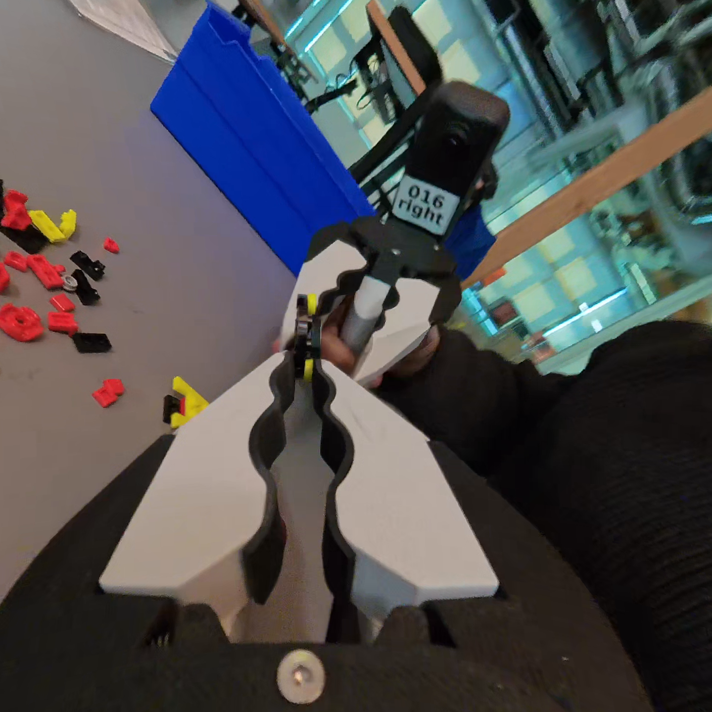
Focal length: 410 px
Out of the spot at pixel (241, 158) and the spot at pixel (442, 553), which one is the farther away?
the spot at pixel (241, 158)
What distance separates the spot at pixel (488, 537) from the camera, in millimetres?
approx. 72 mm
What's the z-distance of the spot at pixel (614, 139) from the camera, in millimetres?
approx. 4018 mm
